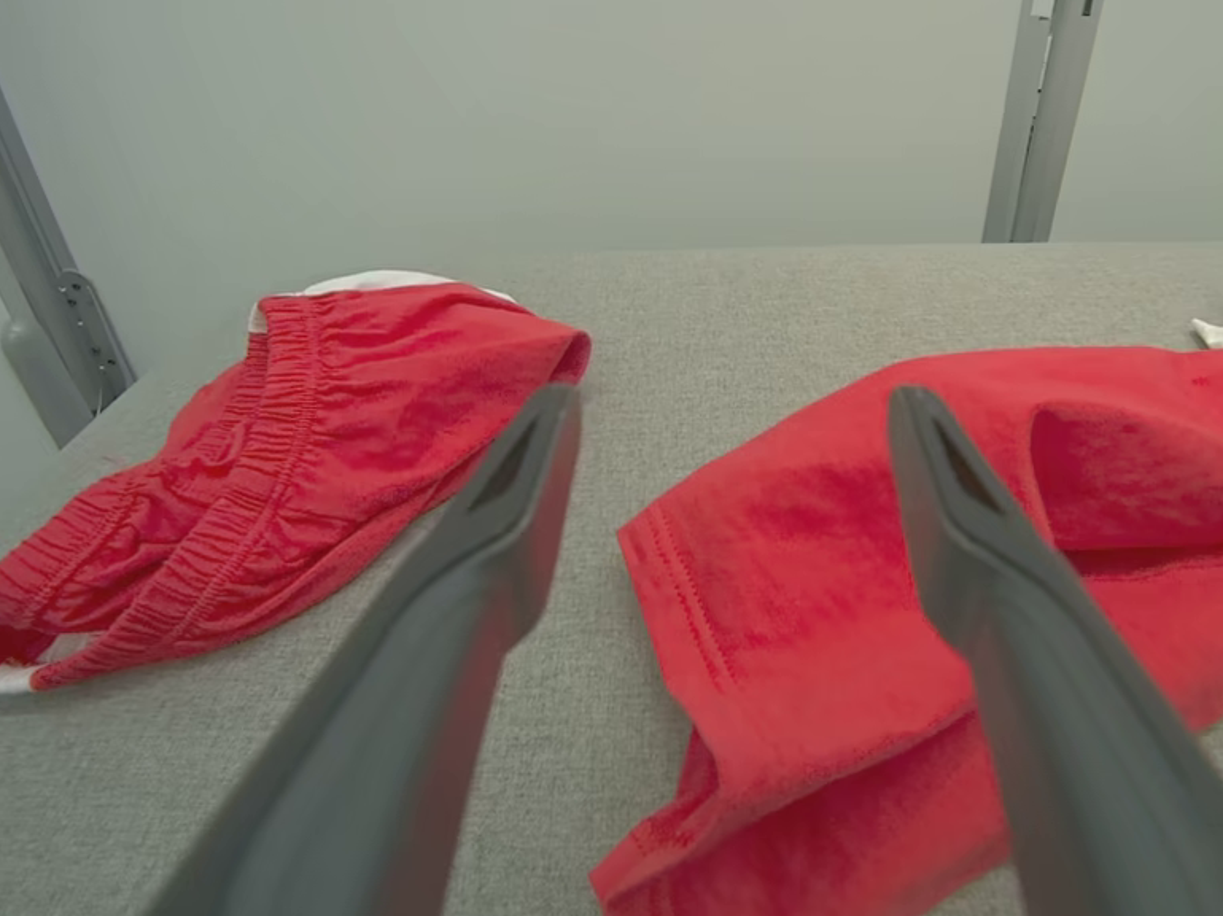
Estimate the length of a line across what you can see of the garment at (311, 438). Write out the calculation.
Actual span ≈ 20.1 cm
Edge pixels: (35, 691), (477, 287)
Span in the image = √((477 − 35)² + (691 − 287)²) = 599 px
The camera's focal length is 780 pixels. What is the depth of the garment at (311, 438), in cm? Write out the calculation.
Distance = focal length × actual span ÷ span in the image = 780 × 20.1 ÷ 599 = 26.2 cm
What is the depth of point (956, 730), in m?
0.192
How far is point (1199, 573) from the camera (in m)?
0.227
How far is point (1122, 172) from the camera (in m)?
0.782
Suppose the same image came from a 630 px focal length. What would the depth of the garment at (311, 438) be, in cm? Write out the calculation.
Distance = focal length × actual span ÷ span in the image = 630 × 20.1 ÷ 599 = 21.1 cm
